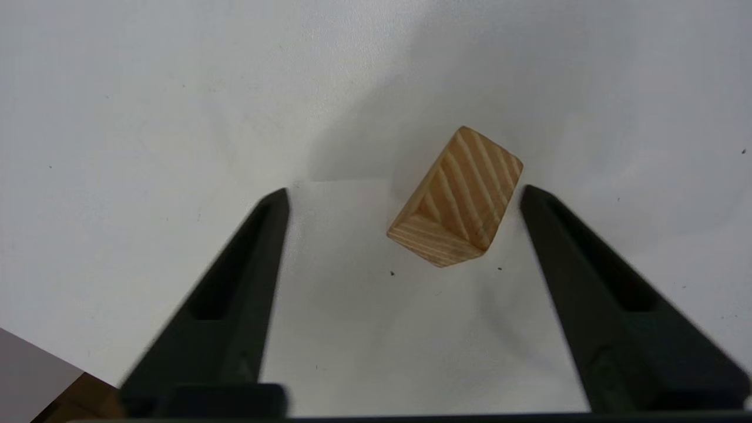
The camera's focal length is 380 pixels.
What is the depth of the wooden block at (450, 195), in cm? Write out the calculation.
Physical size ~ 2.7 cm
Edge pixels: (423, 178), (499, 226)
Size in the image = sqrt((499 - 423)**2 + (226 - 178)**2) = 90 px
Distance = focal length * physical size / size in the image = 380 * 2.7 / 90 = 11.4 cm
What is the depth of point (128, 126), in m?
0.139
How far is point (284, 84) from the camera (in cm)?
12.4
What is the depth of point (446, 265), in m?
0.137
